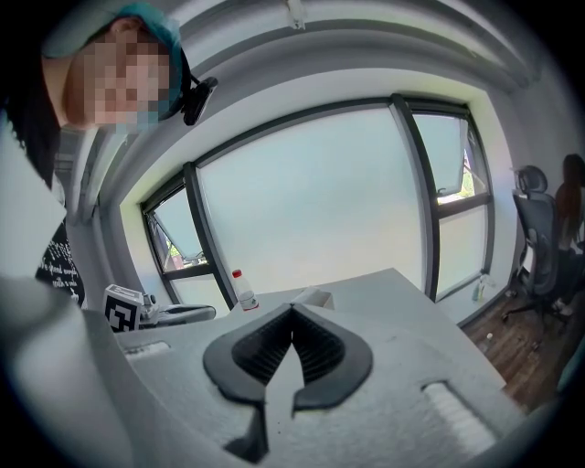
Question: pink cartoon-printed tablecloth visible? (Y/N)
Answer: N

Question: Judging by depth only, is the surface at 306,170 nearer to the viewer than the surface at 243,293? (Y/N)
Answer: N

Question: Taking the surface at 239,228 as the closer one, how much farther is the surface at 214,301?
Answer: about 6.6 inches

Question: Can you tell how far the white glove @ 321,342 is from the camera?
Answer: This image doesn't seem to have a white glove in it.

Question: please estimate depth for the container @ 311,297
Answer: about 17.9 inches

